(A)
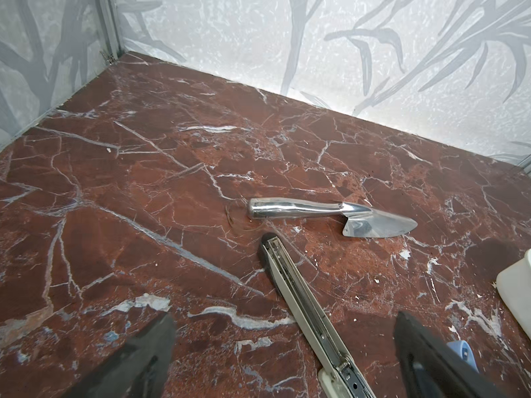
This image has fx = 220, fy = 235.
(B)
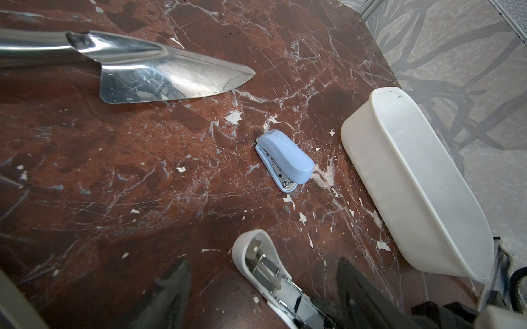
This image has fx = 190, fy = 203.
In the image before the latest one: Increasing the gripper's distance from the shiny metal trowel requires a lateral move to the left.
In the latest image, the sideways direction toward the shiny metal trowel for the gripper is left.
